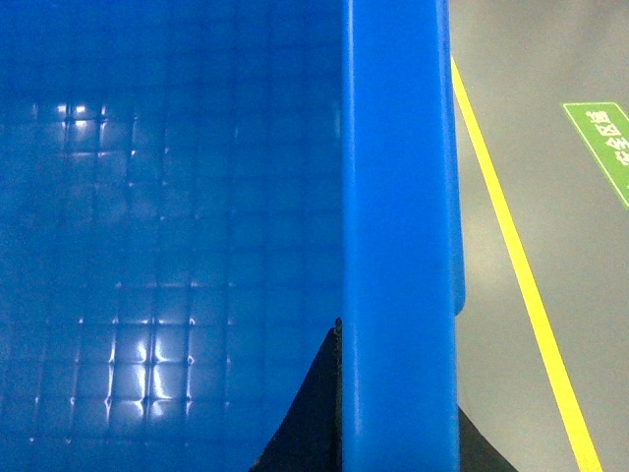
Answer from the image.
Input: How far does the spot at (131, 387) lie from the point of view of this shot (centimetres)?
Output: Around 21.6 centimetres.
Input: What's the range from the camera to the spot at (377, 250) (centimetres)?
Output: I'd estimate 6.4 centimetres.
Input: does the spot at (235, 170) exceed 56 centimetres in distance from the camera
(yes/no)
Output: No
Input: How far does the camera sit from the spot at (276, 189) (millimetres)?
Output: 221 millimetres from the camera.
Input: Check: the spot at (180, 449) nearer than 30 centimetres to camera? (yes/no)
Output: Yes
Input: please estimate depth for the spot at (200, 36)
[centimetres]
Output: The depth is 23.8 centimetres.
